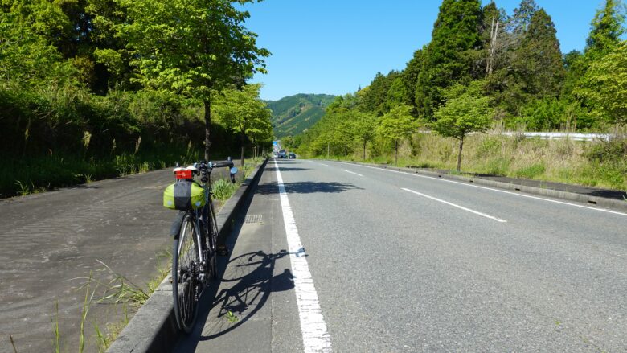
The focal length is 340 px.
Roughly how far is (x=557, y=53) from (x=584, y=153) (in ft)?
139

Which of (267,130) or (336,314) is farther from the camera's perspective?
(267,130)

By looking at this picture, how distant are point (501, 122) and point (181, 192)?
2616cm

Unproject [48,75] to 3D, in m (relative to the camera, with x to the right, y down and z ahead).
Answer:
(-10.44, -3.99, 13.55)

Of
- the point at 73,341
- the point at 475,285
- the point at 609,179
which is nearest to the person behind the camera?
the point at 73,341

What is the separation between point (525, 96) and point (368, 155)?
1807 centimetres

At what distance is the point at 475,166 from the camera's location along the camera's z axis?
20.5 m

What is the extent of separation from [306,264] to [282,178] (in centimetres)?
1065

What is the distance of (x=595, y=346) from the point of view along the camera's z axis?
2156mm

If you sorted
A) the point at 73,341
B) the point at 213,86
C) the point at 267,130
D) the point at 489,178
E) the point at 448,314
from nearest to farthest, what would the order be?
the point at 73,341 → the point at 448,314 → the point at 213,86 → the point at 489,178 → the point at 267,130

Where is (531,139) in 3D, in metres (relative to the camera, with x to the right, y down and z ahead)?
(11.93, -2.02, 18.78)

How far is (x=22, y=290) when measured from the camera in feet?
8.86

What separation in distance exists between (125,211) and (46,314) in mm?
3720

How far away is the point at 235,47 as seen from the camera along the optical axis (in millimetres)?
7504

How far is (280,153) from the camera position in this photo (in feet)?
210

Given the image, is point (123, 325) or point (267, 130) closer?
point (123, 325)

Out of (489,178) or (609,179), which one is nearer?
(609,179)

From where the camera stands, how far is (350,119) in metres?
50.2

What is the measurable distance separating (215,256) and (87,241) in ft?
5.76

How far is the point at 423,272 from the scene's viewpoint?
11.3 ft

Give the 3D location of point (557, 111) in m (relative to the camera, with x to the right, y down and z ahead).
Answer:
(21.94, -5.85, 30.89)

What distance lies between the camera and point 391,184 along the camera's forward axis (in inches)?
464

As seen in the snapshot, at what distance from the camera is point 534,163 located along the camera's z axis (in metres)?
16.9
